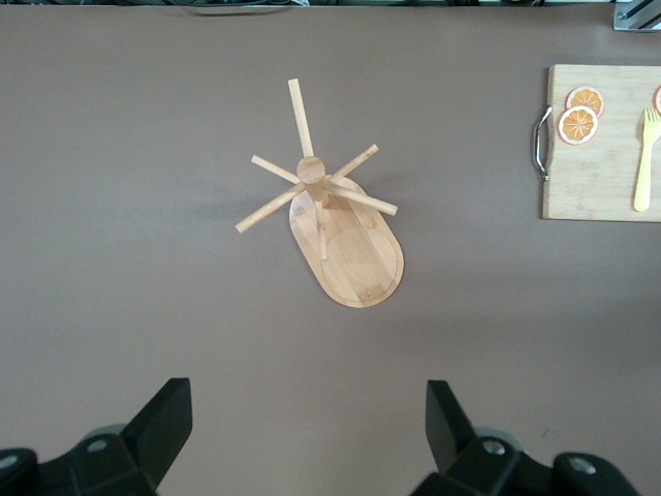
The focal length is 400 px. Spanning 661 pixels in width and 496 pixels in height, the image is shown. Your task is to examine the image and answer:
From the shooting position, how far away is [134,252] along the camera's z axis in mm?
635

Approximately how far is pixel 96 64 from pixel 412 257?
22.97 inches

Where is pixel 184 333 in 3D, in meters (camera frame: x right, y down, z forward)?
(-0.240, 0.130, 0.642)

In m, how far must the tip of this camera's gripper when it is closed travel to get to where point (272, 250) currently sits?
0.485

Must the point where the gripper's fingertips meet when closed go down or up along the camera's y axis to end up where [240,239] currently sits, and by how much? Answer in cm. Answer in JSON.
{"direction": "up", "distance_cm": 8.3}

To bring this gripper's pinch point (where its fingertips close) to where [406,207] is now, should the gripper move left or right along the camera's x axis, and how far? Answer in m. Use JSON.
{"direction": "right", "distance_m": 0.126}

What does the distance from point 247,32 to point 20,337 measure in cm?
60.7

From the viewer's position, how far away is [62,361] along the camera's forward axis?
0.642 m

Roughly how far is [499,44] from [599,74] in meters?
0.159

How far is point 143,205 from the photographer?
63.2cm

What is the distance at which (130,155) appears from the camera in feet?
2.063

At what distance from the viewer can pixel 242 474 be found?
654mm

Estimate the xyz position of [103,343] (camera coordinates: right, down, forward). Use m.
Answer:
(-0.371, 0.147, 0.641)

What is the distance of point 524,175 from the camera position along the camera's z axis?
635mm

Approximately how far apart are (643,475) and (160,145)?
0.949 metres

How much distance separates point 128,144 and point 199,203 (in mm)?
146

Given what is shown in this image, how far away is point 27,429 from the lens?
646 millimetres

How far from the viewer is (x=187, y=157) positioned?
63.0 centimetres

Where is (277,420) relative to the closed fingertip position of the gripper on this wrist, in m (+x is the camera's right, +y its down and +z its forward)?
(-0.081, 0.211, 0.485)

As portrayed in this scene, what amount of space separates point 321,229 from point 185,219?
0.716ft

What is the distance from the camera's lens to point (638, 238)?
0.640 m

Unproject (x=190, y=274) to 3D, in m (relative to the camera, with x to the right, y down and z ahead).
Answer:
(-0.228, 0.035, 0.638)
